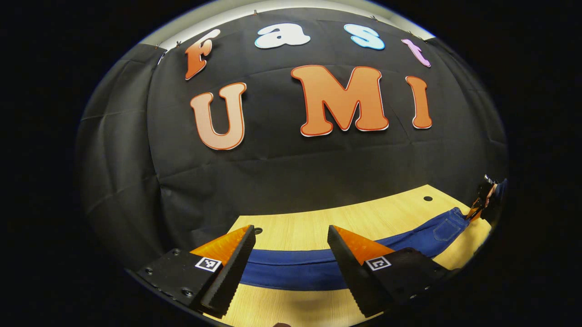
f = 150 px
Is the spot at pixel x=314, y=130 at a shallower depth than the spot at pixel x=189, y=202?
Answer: yes
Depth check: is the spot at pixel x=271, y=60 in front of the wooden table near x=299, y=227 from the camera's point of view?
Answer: yes
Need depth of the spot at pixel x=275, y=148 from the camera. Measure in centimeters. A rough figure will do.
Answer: 59 cm
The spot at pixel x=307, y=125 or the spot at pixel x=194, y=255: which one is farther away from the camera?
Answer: the spot at pixel x=307, y=125
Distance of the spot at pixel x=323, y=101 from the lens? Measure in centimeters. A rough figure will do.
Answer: 49 cm
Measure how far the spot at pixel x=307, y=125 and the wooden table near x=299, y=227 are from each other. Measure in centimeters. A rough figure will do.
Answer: 51 cm
